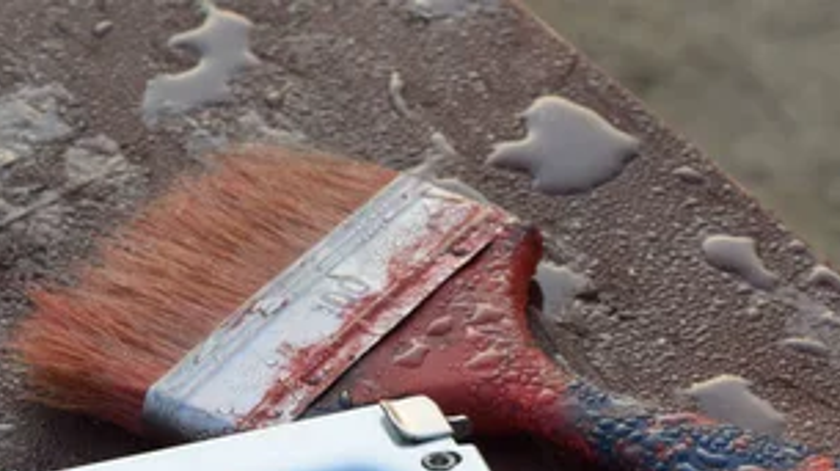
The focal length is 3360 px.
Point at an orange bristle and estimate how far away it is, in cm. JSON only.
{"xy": [183, 274], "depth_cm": 74.1}
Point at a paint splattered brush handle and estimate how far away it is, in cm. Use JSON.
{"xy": [667, 444], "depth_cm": 69.8}
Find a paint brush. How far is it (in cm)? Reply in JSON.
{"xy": [433, 329], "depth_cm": 72.1}
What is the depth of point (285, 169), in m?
0.771
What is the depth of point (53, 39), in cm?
83.3
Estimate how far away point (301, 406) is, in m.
0.703
